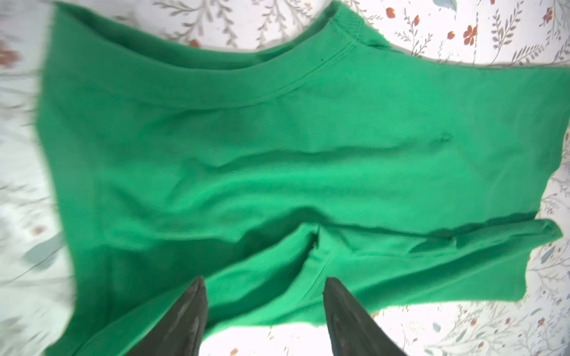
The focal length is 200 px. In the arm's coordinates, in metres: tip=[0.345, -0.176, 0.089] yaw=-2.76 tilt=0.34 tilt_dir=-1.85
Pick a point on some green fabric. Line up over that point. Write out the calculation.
Green fabric: pixel (323, 156)
Where the gripper would land: (248, 224)
Offset right in the image ≈ 0.064 m
Offset up in the image ≈ 0.051 m
Image right, in the arm's axes = (cos(yaw), sin(yaw)) = (cos(-2.76), sin(-2.76)) = (-0.928, -0.372)
Image up, in the arm's axes = (-sin(yaw), cos(yaw)) = (0.372, -0.928)
Move = offset right × image right + offset up × image up = 0.064 × (-0.928, -0.372) + 0.051 × (0.372, -0.928) = (-0.040, -0.071) m
Target = tip + move = (0.345, -0.176) + (-0.040, -0.071) = (0.305, -0.247) m
Length of the move = √((-0.040)² + (-0.071)²) = 0.081 m
Lined up before the move (within 0.02 m)? 0.081 ≥ 0.02, so no
